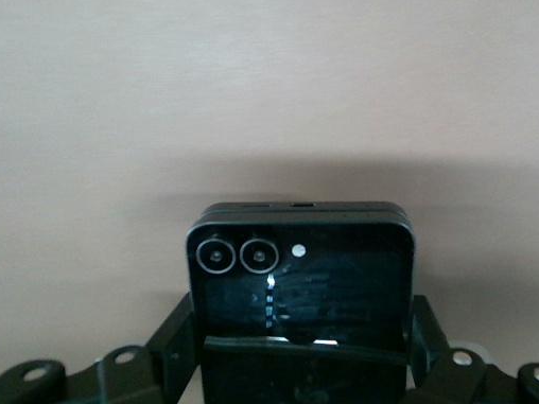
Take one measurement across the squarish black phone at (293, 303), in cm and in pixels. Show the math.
True size: about 6.9 cm
Opposite edges: (193, 303), (410, 303)
Size in the image = 410 - 193 = 217 px
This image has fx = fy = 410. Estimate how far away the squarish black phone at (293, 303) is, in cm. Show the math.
Depth = focal length * true size / size in the image = 410 * 6.9 / 217 = 13.0 cm
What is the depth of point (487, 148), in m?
0.177
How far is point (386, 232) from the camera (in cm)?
12.7
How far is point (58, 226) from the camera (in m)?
0.171
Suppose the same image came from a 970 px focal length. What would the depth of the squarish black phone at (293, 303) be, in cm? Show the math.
Depth = focal length * true size / size in the image = 970 * 6.9 / 217 = 30.8 cm
